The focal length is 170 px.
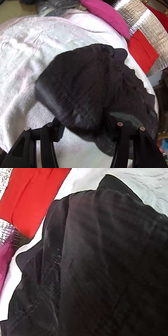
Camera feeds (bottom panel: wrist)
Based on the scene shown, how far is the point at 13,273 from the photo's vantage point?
632 millimetres

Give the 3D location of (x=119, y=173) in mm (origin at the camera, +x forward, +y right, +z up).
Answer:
(220, 47, 116)

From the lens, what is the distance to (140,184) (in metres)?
0.167

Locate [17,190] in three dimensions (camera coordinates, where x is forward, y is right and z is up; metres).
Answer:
(0.781, -0.341, 0.335)

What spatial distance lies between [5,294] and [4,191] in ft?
1.889

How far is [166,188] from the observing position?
0.131 meters

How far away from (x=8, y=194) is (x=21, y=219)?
18.8 centimetres

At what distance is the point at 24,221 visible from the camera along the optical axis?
2.547 ft

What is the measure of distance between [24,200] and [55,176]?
19.1 cm

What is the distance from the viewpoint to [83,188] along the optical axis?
32.8cm

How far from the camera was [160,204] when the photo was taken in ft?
0.438

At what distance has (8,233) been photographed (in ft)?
3.214

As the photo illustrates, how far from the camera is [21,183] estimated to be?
2.500 ft

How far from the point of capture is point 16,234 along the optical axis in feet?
3.265

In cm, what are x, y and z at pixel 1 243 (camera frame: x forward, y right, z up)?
(99.5, -53.4, 8.3)
